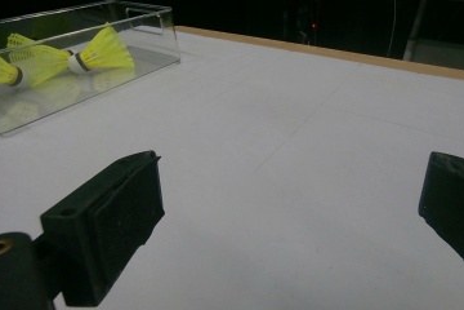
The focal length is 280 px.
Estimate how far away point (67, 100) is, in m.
0.32
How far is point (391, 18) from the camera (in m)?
1.42
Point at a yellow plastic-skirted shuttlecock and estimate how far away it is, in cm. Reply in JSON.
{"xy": [41, 58], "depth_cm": 28.4}
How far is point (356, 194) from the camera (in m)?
0.21
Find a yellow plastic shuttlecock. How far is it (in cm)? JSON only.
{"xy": [106, 54], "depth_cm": 34.0}
